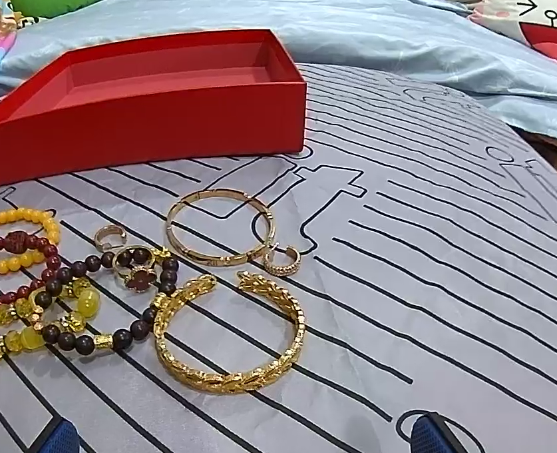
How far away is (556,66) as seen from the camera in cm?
75.9

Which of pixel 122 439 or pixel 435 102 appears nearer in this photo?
pixel 122 439

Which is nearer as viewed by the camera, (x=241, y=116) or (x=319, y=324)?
(x=319, y=324)

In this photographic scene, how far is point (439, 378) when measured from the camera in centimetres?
14.4

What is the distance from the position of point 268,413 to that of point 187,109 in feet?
0.626

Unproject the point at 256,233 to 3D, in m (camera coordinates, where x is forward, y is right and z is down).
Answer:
(0.212, -0.011, 0.004)

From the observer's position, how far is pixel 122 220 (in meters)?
0.219

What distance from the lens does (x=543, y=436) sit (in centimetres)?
12.2

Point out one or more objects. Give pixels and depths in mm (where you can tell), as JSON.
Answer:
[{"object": "pink face cushion", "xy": [550, 19]}, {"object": "thin gold bangle", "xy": [220, 259]}, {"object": "gold leaf cuff", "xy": [243, 379], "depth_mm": 139}, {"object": "empty red box", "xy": [144, 139], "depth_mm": 260}, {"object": "dark bead bracelet", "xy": [84, 342]}, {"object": "light blue sheet", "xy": [310, 26], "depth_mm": 561}]

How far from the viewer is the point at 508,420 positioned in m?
0.128

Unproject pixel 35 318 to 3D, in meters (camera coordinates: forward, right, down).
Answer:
(0.150, -0.103, 0.035)

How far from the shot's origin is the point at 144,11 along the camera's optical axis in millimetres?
733

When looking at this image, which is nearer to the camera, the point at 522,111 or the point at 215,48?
the point at 215,48

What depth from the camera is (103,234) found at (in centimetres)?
21.0

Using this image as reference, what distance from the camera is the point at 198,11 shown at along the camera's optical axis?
0.678 meters

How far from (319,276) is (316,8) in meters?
0.739

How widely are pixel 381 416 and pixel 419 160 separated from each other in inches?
7.99

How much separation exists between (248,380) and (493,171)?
0.811ft
